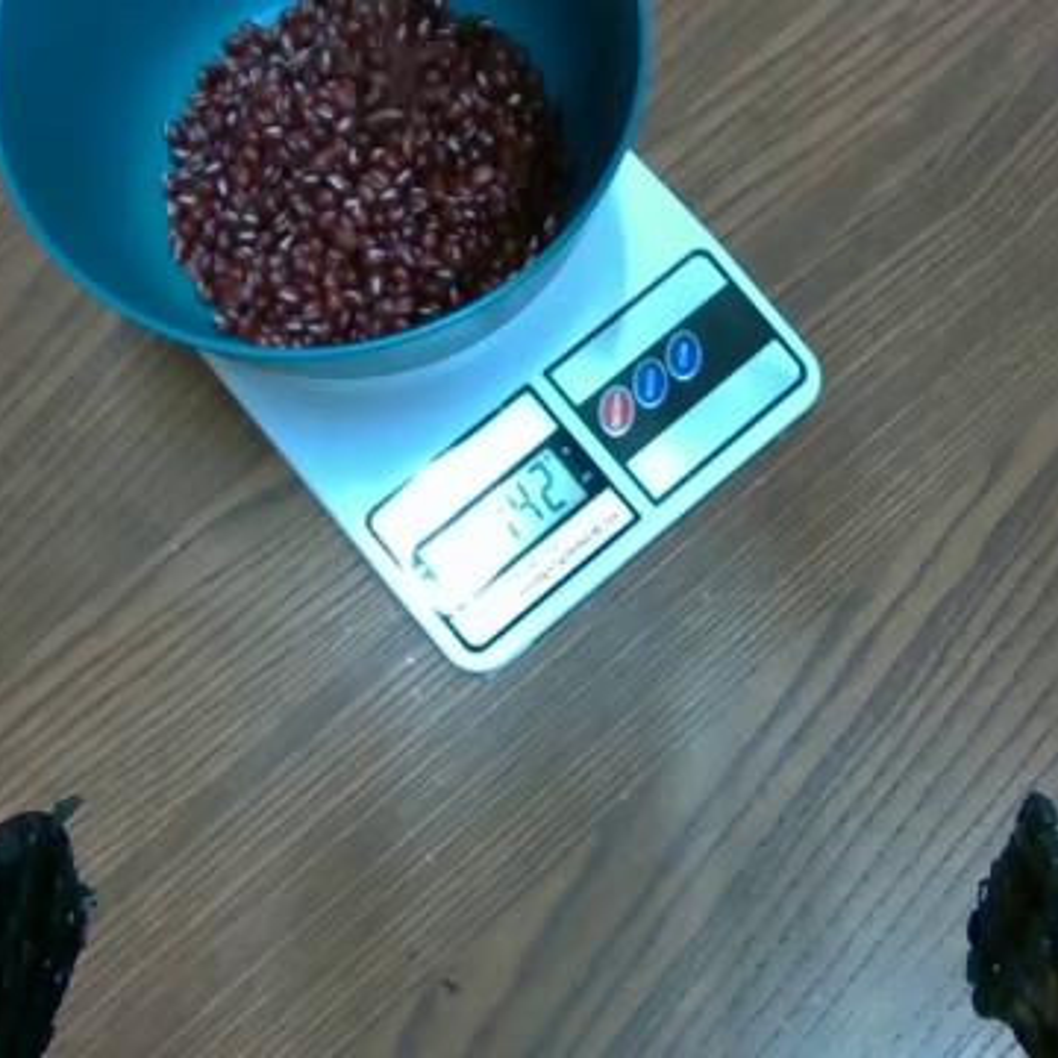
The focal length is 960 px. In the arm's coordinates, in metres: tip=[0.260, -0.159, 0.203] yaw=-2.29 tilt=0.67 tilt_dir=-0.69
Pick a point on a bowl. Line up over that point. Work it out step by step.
Bowl: at (74, 192)
Going straight down, the gripper lands at: (556, 780)
Offset right in the picture ≈ -0.129 m
Offset up in the picture ≈ 0.154 m
Picture right, in the arm's axes = (cos(yaw), sin(yaw)) = (cos(-2.29), sin(-2.29)) = (-0.659, -0.752)
Picture up, in the arm's axes = (-sin(yaw), cos(yaw)) = (0.752, -0.659)
Move = offset right × picture right + offset up × picture up = -0.129 × (-0.659, -0.752) + 0.154 × (0.752, -0.659) = (0.201, -0.004) m
Goal = tip + move = (0.260, -0.159) + (0.201, -0.004) = (0.461, -0.163) m
Length of the move = √(0.201² + (-0.004)²) = 0.201 m
Lined up before the move (within 0.02 m)? 0.201 ≥ 0.02, so no
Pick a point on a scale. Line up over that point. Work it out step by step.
Scale: at (706, 398)
Going straight down, the gripper lands at: (556, 780)
Offset right in the picture ≈ 0.047 m
Offset up in the picture ≈ 0.119 m
Picture right, in the arm's axes = (cos(yaw), sin(yaw)) = (cos(-2.29), sin(-2.29)) = (-0.659, -0.752)
Picture up, in the arm's axes = (-sin(yaw), cos(yaw)) = (0.752, -0.659)
Move = offset right × picture right + offset up × picture up = 0.047 × (-0.659, -0.752) + 0.119 × (0.752, -0.659) = (0.059, -0.114) m
Goal = tip + move = (0.260, -0.159) + (0.059, -0.114) = (0.319, -0.273) m
Length of the move = √(0.059² + (-0.114)²) = 0.128 m
Lined up before the move (within 0.02 m)? 0.128 ≥ 0.02, so no
